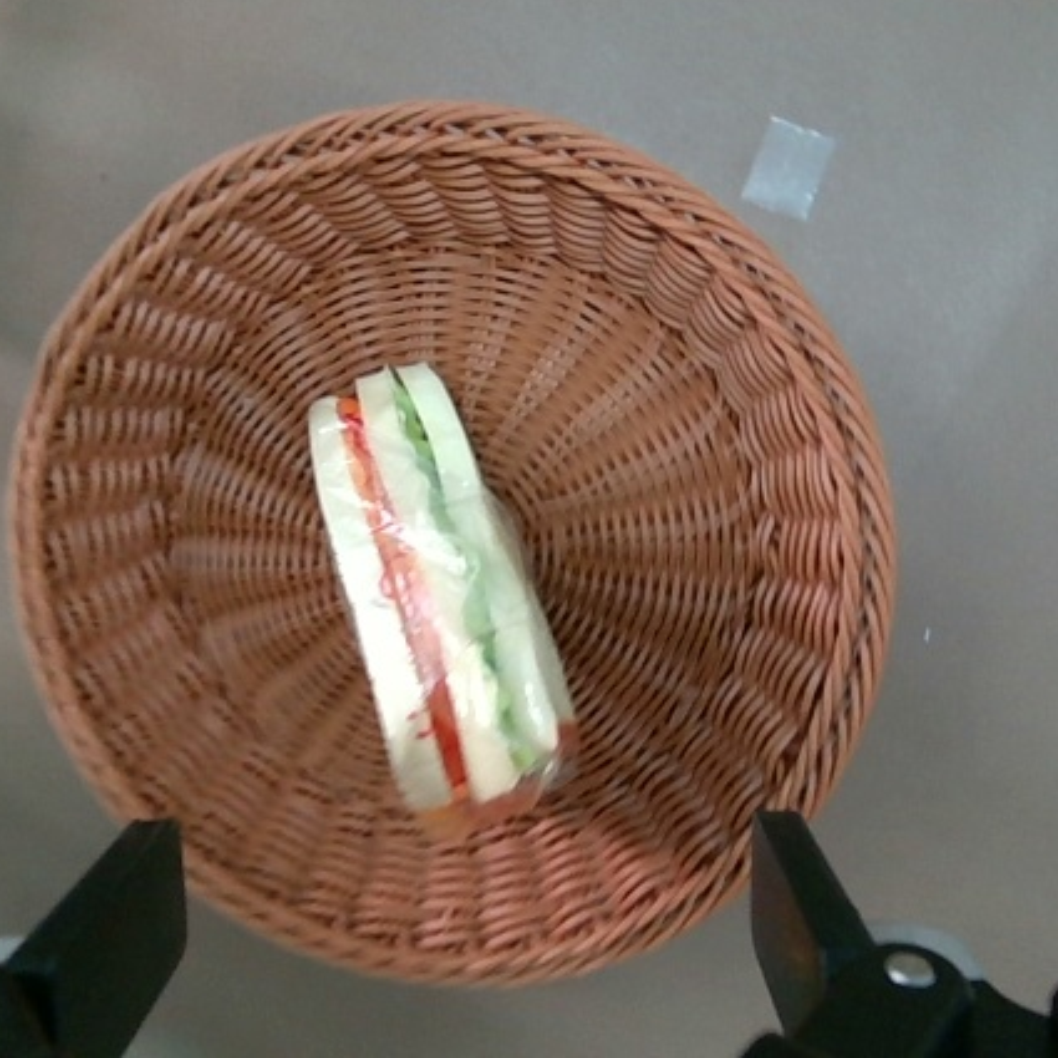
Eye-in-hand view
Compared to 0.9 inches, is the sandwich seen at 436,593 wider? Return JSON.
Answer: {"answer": true}
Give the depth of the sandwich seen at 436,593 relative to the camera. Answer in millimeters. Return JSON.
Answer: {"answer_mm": 271}
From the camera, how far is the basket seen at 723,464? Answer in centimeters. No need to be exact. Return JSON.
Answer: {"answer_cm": 34}
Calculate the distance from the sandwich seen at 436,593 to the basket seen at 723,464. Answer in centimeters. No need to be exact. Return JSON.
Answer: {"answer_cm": 13}
